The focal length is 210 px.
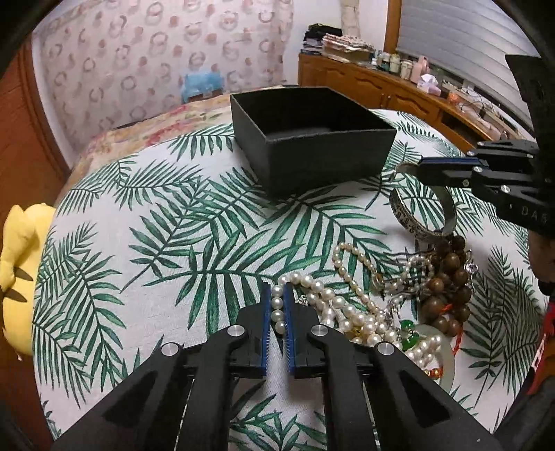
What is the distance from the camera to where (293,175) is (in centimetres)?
16.1

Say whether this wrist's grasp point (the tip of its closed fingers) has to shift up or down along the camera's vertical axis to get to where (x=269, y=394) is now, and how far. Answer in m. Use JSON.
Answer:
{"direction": "down", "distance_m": 0.053}

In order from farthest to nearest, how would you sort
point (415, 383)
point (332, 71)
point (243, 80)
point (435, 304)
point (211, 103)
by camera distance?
1. point (243, 80)
2. point (332, 71)
3. point (211, 103)
4. point (435, 304)
5. point (415, 383)

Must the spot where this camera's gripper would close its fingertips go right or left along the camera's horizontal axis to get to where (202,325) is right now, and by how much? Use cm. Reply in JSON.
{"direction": "left", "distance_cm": 4.6}

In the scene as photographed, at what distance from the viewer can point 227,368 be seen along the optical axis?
0.200 ft

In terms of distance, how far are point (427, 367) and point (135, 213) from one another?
267 millimetres

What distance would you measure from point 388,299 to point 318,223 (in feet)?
0.26

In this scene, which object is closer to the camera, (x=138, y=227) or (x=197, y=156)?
(x=138, y=227)

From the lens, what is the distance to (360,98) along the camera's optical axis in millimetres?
1266

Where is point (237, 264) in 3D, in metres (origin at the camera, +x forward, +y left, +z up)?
(0.143, 0.027, -0.019)

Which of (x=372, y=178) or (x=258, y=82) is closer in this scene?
(x=372, y=178)

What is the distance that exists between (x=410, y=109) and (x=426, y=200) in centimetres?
125.4

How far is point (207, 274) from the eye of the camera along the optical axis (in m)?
0.14

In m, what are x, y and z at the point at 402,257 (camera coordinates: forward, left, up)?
(0.147, -0.099, -0.017)

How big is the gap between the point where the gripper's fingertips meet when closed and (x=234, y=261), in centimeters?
3.7

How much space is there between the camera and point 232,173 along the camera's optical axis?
0.20 m

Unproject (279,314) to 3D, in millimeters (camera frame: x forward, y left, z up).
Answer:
(122, -1, -47)

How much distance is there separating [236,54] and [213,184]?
2.01 m

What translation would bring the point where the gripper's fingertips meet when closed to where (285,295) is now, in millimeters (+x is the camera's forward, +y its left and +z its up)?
(-15, -5, 2)

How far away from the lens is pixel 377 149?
0.557 feet

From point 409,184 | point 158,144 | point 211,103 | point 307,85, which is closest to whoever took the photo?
point 409,184

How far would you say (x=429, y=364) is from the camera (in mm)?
93

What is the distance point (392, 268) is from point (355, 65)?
1.72 meters

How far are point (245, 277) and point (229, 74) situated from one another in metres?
2.08

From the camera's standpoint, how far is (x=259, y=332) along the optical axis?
83mm

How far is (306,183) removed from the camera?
0.17 metres

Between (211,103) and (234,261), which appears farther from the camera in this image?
(211,103)
